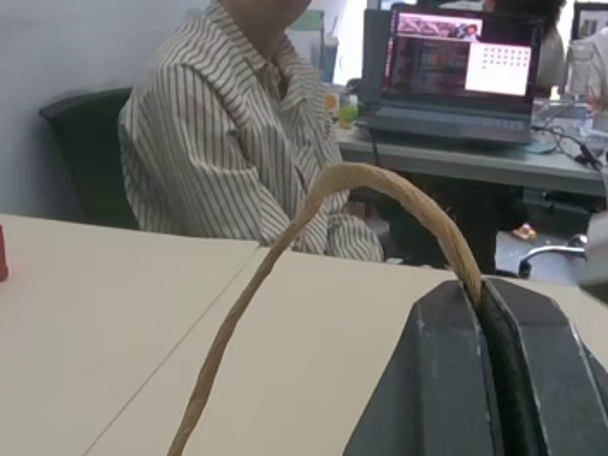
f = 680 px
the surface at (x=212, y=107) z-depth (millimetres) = 911
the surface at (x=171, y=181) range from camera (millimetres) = 929
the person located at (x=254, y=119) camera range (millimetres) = 949
